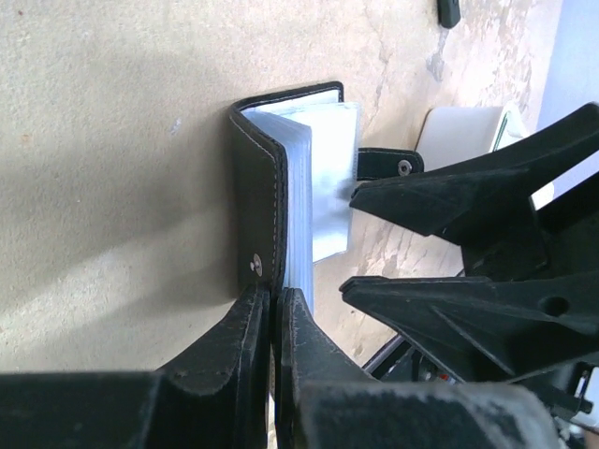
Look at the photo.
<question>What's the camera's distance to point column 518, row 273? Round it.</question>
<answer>20 cm.</answer>
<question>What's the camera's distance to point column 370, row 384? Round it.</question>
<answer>3 cm.</answer>
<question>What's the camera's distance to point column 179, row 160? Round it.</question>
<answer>17 cm.</answer>
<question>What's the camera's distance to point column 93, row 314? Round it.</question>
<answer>16 cm.</answer>
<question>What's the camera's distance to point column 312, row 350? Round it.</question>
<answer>9 cm.</answer>
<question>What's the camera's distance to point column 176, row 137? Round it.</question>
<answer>17 cm.</answer>
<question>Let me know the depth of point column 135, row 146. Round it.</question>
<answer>15 cm.</answer>
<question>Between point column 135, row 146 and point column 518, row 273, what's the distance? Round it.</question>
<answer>19 cm.</answer>
